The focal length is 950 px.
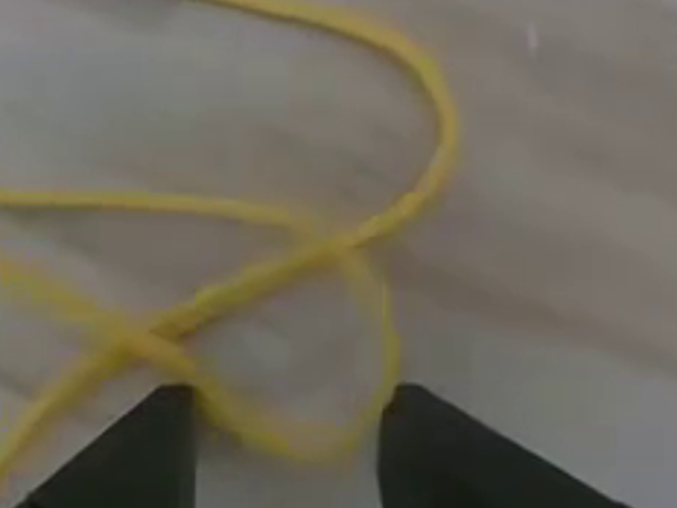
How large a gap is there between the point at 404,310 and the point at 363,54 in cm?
2.9

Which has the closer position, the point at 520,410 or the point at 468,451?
the point at 468,451

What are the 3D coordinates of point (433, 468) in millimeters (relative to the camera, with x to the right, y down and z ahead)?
(8, 20, 89)

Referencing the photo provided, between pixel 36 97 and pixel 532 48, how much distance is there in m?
0.055

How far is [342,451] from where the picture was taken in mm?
111

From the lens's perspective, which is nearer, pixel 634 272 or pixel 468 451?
pixel 468 451

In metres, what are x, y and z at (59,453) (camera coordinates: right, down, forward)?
(-0.033, 0.024, 0.108)

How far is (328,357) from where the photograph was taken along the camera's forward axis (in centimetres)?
10.9

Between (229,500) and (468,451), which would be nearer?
(468,451)

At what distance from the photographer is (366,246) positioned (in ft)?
0.356

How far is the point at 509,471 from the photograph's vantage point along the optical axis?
0.084 metres

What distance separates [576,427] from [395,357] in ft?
0.073

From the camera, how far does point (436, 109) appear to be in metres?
0.107

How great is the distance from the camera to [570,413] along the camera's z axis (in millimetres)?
113

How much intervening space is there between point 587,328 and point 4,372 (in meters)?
0.067

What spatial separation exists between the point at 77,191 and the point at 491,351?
5.0cm

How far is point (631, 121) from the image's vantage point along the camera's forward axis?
0.109 meters

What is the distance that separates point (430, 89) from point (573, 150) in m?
0.017

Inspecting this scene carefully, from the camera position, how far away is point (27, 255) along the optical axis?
105 mm

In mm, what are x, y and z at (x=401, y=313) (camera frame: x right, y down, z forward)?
(7, 7, 110)

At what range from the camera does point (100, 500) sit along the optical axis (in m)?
0.073
